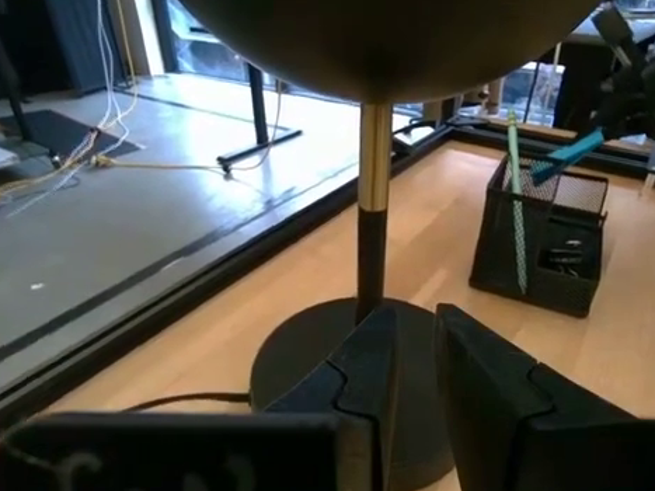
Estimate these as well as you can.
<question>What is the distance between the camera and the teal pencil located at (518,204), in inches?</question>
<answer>about 14.3 in</answer>
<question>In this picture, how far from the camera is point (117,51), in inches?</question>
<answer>about 173.1 in</answer>
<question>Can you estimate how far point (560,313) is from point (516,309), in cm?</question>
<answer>about 3.7 cm</answer>
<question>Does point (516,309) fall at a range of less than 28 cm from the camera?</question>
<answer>no</answer>
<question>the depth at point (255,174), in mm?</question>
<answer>about 2817 mm</answer>
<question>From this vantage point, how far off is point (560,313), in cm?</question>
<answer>about 37.5 cm</answer>
